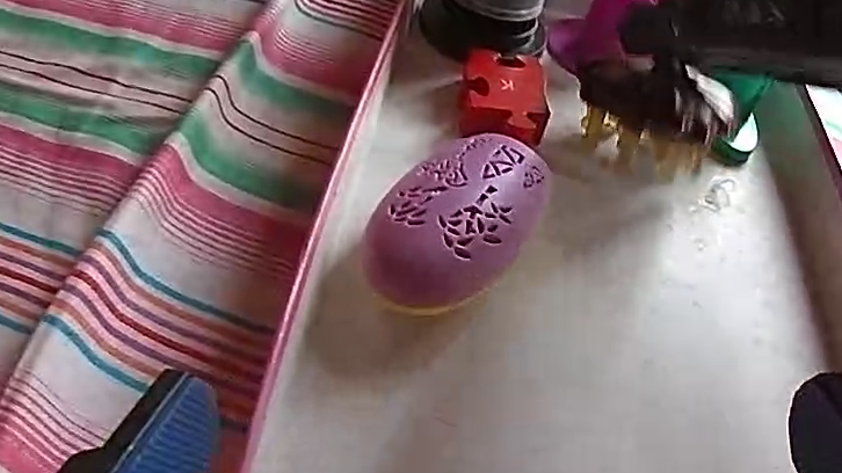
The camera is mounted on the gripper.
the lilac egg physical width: 1.6 inches
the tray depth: 7.2 inches
